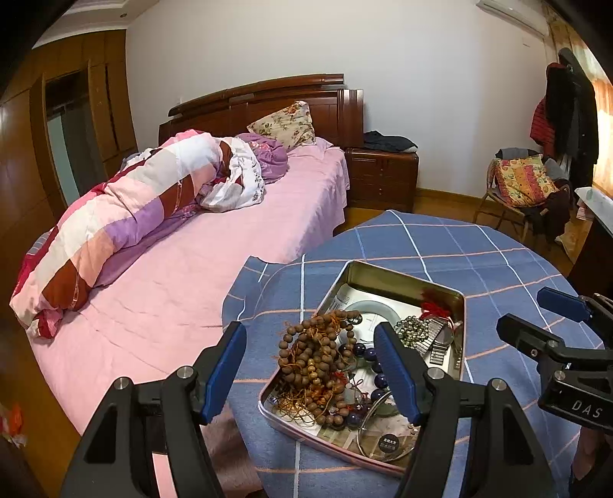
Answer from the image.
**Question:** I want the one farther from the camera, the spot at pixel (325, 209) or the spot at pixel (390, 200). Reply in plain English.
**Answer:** The spot at pixel (390, 200) is further.

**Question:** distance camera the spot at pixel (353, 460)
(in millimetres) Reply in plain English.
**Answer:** It's roughly 129 mm from the lens.

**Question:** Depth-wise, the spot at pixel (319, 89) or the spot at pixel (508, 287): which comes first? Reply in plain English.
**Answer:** The spot at pixel (508, 287) sits closer.

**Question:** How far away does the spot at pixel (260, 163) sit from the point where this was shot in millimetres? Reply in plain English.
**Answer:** About 1045 mm.

